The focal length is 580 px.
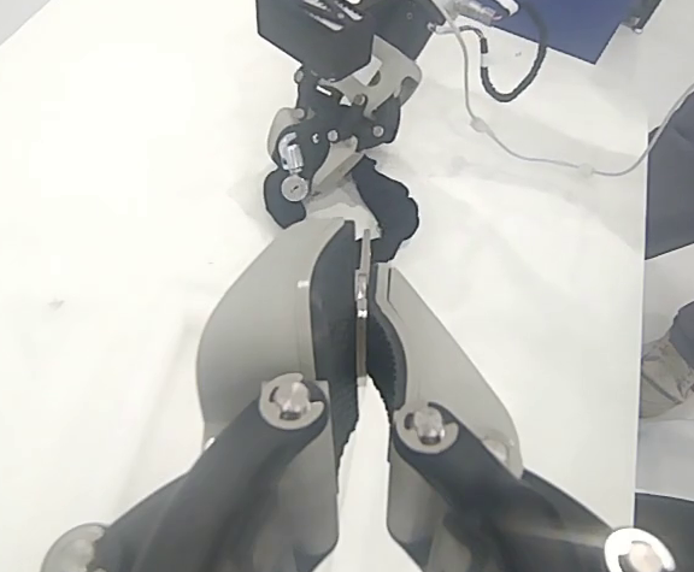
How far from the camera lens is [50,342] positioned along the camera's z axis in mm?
382

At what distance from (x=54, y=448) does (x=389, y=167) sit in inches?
13.01

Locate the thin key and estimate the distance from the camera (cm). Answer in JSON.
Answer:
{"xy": [362, 336], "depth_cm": 12.3}

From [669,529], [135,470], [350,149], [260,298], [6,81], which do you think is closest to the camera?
[260,298]

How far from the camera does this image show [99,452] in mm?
354

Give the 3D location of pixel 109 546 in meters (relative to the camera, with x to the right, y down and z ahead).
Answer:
(-0.031, 0.034, 0.076)

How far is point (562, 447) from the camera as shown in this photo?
0.397 meters

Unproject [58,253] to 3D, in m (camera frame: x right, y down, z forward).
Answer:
(-0.207, -0.023, 0.415)

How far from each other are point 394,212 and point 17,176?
0.955ft

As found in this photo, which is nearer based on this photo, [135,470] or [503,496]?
[503,496]

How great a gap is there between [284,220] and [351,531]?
8.98 inches

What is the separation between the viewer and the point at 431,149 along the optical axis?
51.9cm

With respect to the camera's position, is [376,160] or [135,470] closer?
[135,470]

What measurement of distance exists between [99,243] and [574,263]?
1.238ft

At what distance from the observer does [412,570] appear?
347 mm

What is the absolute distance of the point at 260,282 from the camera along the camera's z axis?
118 mm

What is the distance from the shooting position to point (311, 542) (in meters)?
0.094

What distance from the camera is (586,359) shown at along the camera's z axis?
43.7 centimetres
